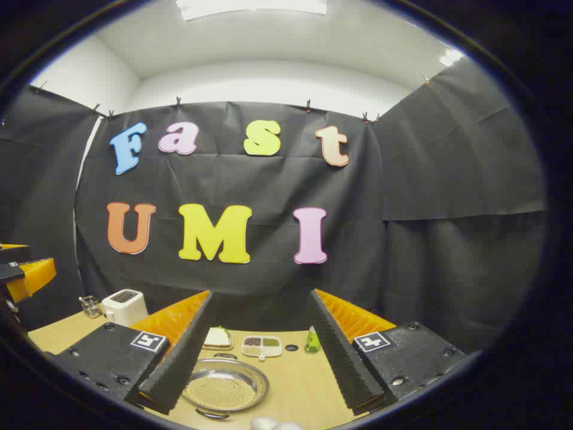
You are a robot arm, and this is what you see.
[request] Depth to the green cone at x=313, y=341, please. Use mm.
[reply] 546 mm
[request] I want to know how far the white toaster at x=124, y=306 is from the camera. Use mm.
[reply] 444 mm
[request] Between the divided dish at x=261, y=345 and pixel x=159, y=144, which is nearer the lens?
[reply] the divided dish at x=261, y=345
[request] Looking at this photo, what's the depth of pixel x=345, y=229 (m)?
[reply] 0.970 m
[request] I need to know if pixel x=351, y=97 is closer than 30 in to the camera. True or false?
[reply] false
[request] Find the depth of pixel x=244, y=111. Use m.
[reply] 0.929 m
